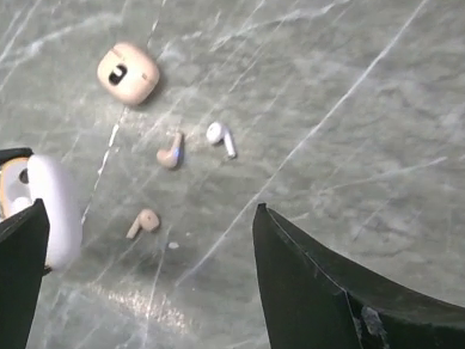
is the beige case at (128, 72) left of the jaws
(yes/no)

yes

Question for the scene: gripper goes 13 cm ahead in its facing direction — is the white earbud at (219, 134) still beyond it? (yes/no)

yes

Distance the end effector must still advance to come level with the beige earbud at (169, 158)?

16.6 cm

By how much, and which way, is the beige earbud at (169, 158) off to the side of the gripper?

right 0.7 cm

